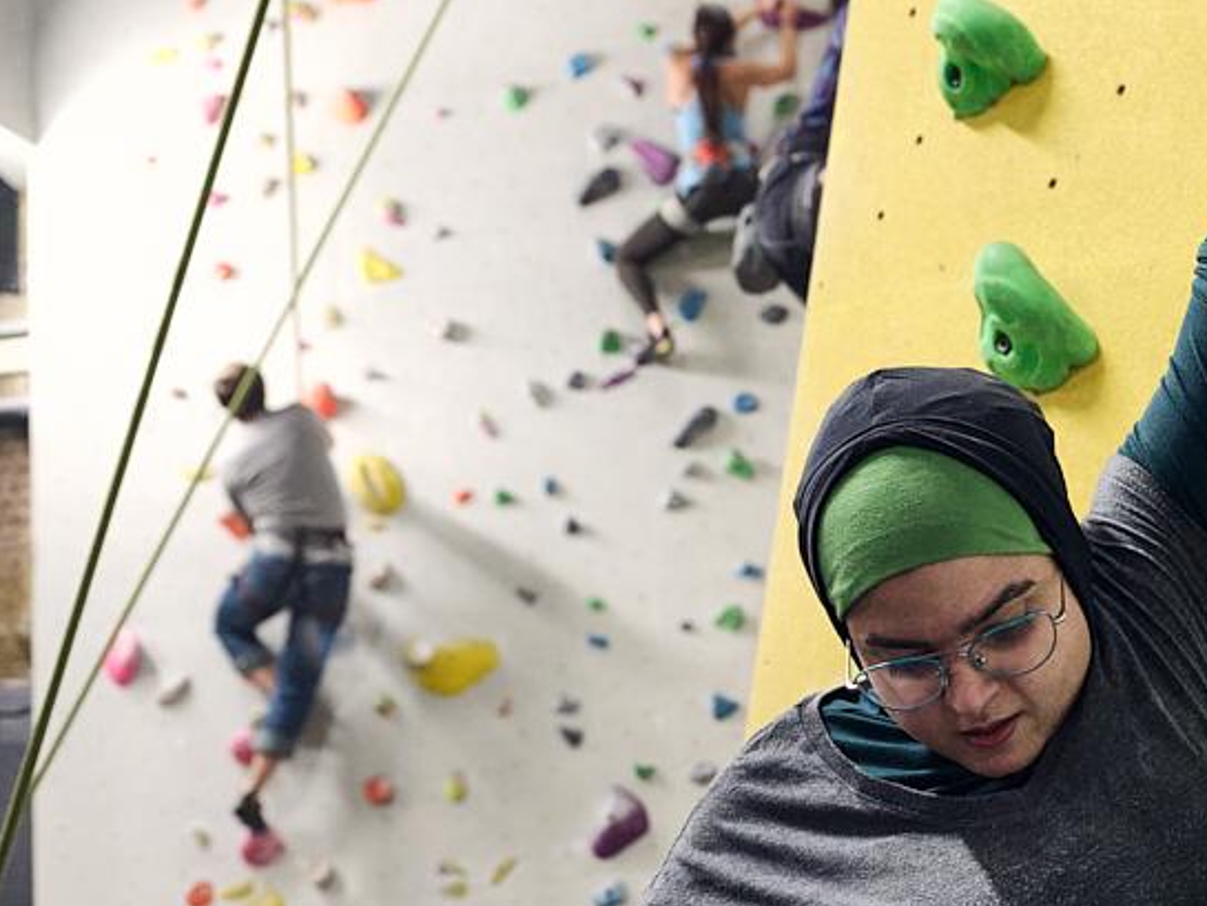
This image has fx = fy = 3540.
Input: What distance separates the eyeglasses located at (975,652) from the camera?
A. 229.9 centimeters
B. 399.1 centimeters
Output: A
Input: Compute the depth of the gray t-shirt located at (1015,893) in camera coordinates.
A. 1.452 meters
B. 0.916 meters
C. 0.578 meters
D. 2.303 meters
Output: D
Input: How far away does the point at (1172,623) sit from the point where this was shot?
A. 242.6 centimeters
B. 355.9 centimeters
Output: A
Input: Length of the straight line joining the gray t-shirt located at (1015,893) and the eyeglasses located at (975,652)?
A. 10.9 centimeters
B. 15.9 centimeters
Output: B
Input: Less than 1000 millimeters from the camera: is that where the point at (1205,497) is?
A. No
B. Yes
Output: A
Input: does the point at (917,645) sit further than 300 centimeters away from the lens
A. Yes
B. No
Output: B
